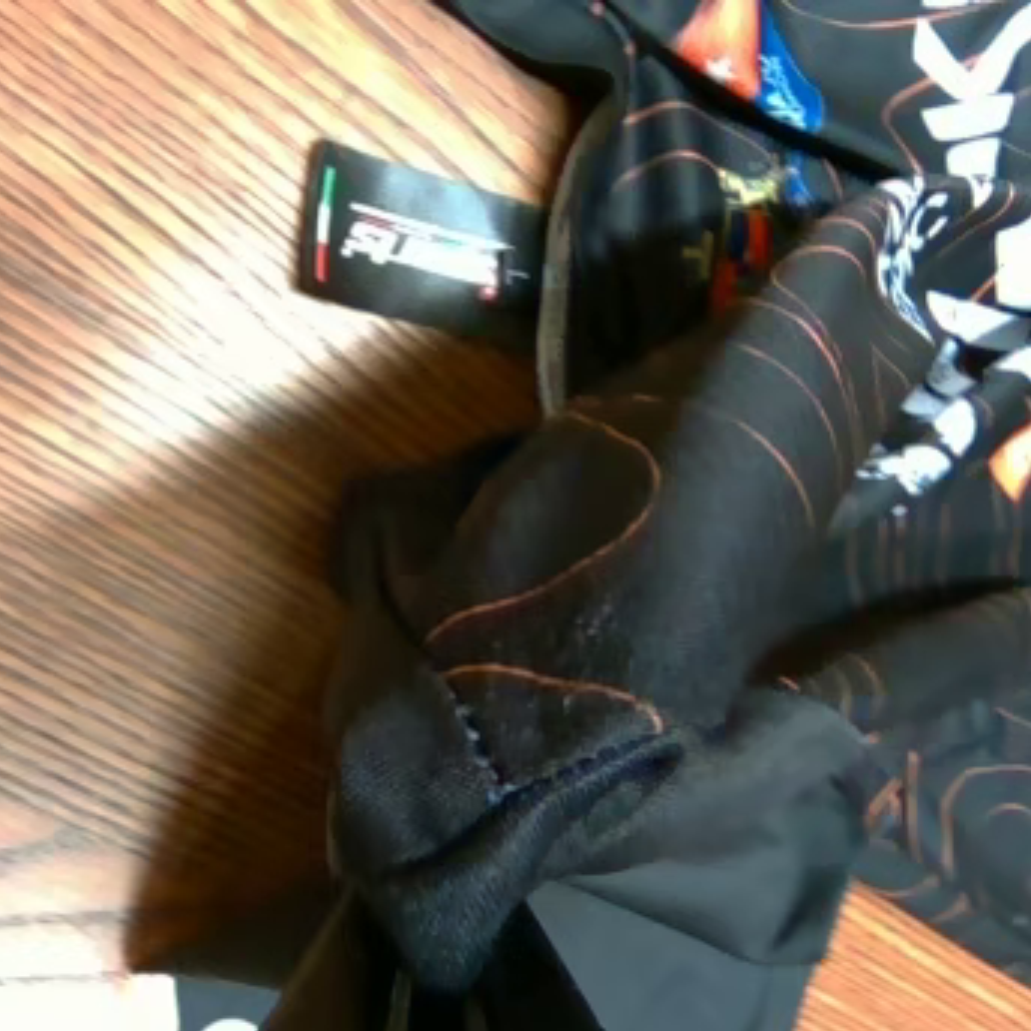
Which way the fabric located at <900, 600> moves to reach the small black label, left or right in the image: left.
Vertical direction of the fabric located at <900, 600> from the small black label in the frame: down
